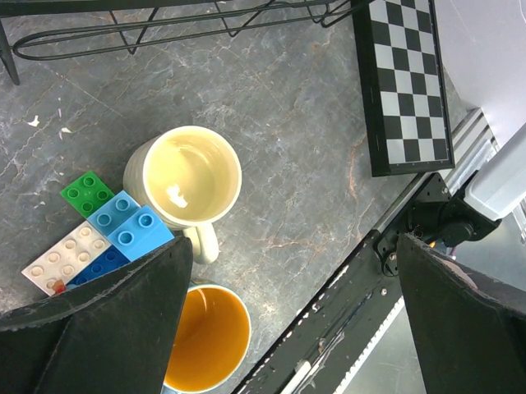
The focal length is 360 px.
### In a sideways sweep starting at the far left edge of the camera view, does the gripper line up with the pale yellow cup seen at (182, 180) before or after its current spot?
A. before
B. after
A

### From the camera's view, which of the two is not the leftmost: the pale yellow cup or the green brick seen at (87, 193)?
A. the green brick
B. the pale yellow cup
B

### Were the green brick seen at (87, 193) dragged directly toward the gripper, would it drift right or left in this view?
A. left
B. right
B

